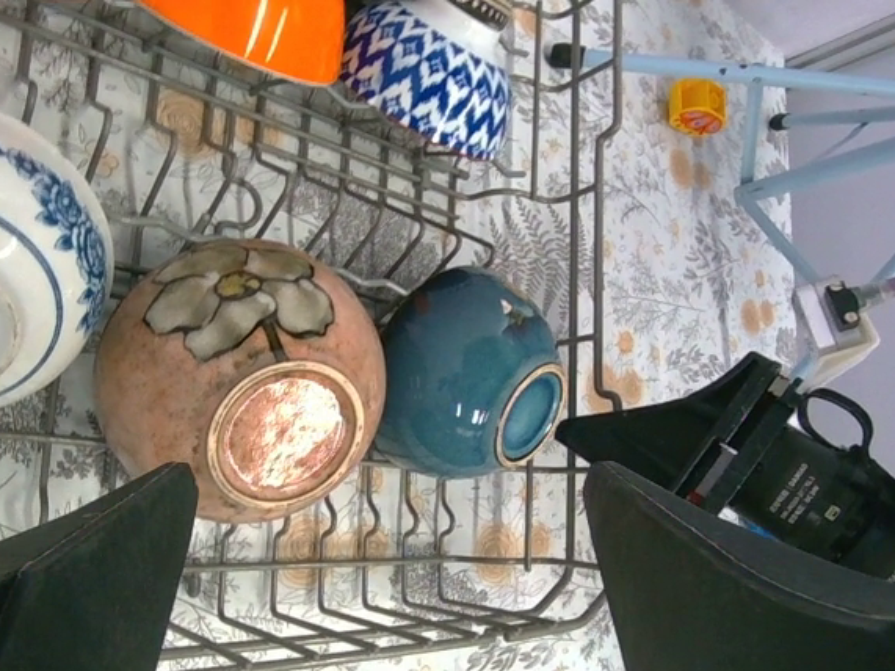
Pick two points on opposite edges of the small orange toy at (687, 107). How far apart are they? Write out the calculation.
Real span ≈ 5.2 cm
Opposite edges: (668, 107), (724, 107)
Span in the image = 724 − 668 = 56 px
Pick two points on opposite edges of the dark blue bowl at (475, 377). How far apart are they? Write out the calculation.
Real span ≈ 10.9 cm
Opposite edges: (466, 477), (478, 270)
Span in the image = √((478 − 466)² + (477 − 270)²) = 207 px
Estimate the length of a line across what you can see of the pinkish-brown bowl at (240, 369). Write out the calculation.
Real span ≈ 11.5 cm
Opposite edges: (121, 304), (363, 452)
Span in the image = √((363 − 121)² + (452 − 304)²) = 284 px
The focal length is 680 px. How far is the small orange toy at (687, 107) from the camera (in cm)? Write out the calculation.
Depth = focal length × real span ÷ span in the image = 680 × 5.2 ÷ 56 = 63.1 cm
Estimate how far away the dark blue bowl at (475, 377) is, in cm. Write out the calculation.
Depth = focal length × real span ÷ span in the image = 680 × 10.9 ÷ 207 = 35.8 cm
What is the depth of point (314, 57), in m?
0.301
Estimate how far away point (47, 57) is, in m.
0.313
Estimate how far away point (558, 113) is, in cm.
54.7
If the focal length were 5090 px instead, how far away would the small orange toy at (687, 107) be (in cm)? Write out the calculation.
Depth = focal length × real span ÷ span in the image = 5090 × 5.2 ÷ 56 = 472.6 cm
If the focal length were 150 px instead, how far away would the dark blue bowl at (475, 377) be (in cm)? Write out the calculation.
Depth = focal length × real span ÷ span in the image = 150 × 10.9 ÷ 207 = 7.9 cm
